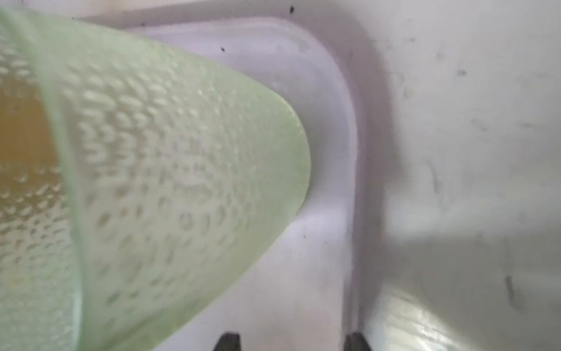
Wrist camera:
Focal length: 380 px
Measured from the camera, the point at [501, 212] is 94 millimeters away.
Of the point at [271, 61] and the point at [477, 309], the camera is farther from the point at [271, 61].
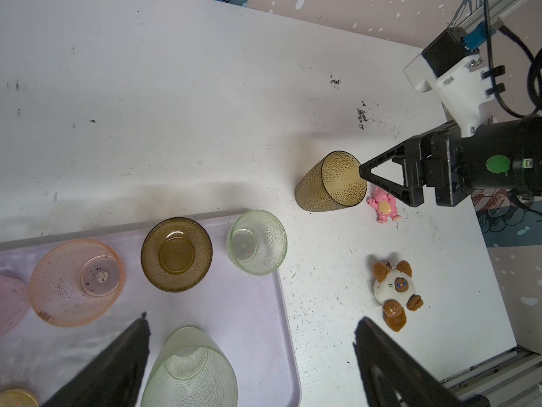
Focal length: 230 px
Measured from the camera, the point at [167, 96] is 352 millimeters away.
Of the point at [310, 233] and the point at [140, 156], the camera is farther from the point at [310, 233].
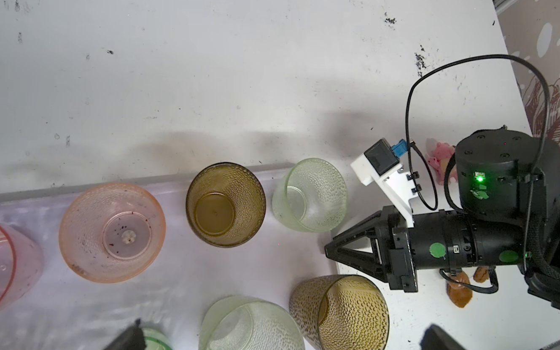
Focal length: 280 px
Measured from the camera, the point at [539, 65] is 641 millimeters away.
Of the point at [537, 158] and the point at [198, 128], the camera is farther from the point at [198, 128].
